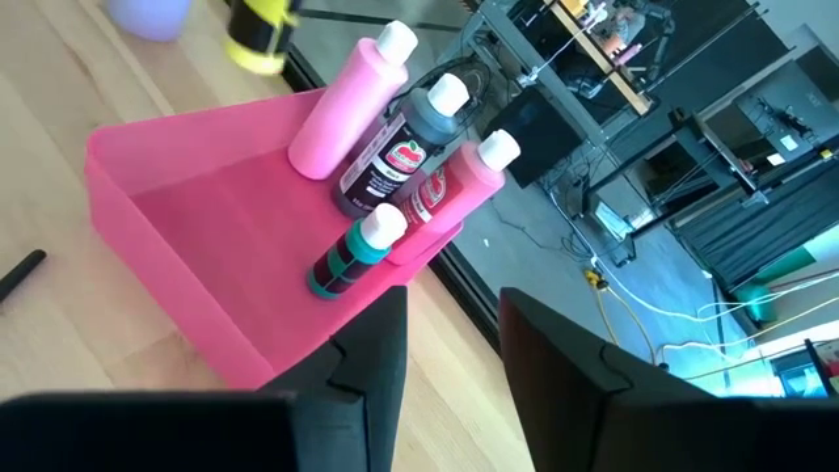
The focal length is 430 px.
Prompt: What is the up/down distance the TCP must travel in the tool frame to align with the tall pink bottle at (354, 100)? A rough figure will do. Reply in plain English.
Response: A correction of 3 cm up.

Prompt: how far is the pink tray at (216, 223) in front of gripper along the direction its pointing
A rough figure will do. Reply in plain English.
Response: Roughly 21 cm ahead of the tips.

Prompt: What is the remaining forward travel for the fingers to reach the tall pink bottle at (354, 100)? A rough figure will do. Reply in plain English.
Response: Something like 27 cm.

Prompt: need to line the fingers up with the tall pink bottle at (354, 100), which way, left or right? Reply in plain English.
Response: Left.

Prompt: Which way should I jog the tool to line it up with the pink tray, left or right? Reply in plain English.
Response: I'd say left.

